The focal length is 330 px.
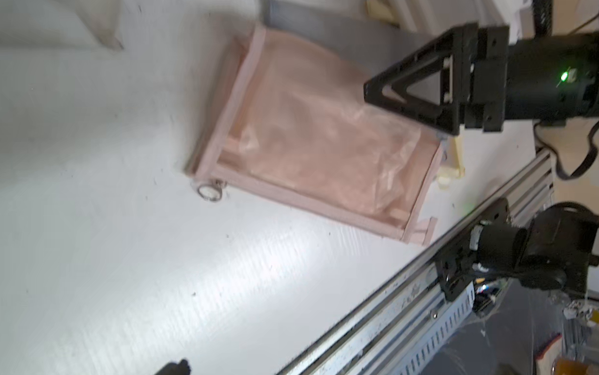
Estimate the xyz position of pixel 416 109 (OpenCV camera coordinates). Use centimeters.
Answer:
(8.7, -5.3, 23.2)

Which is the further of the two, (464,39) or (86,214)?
(86,214)

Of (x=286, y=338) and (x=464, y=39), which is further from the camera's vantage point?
(x=286, y=338)

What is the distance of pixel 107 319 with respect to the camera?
9.24 inches

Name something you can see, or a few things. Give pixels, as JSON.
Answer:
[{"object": "ring", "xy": [209, 193]}]

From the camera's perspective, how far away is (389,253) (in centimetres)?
36.3

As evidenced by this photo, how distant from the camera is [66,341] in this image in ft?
0.736

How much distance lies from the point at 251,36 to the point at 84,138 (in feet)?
0.443

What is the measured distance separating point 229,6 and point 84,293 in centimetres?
21.8

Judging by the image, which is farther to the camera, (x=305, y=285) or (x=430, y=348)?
(x=430, y=348)

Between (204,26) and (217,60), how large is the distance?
23 mm

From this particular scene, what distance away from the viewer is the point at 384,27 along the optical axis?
353 millimetres

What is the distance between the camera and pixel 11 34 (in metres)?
0.211

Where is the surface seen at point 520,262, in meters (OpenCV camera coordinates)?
(0.278, 0.088, 0.376)

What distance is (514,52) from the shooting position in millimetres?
205

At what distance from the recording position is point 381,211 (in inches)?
13.09

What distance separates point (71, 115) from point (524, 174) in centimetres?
62.7

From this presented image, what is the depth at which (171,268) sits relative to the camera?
0.253 meters
